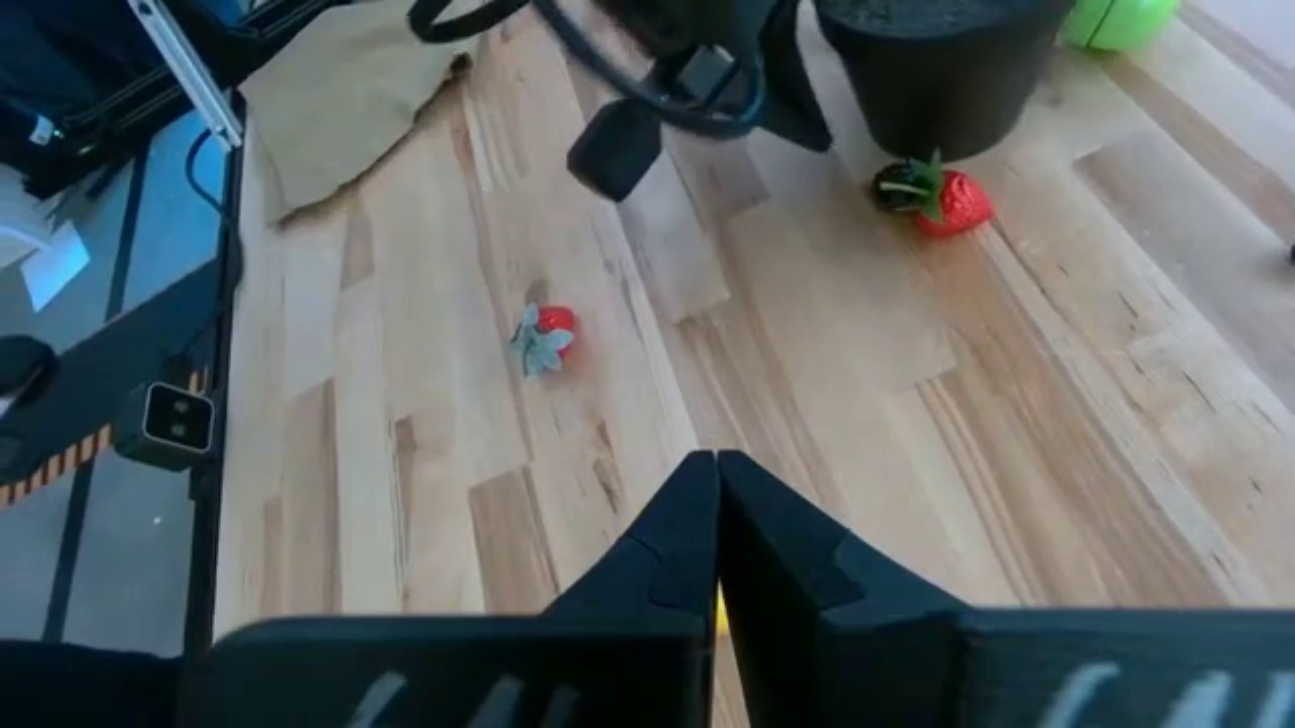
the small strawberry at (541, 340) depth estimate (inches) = 14.1
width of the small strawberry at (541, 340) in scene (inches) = 1.2
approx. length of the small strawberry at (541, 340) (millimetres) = 44
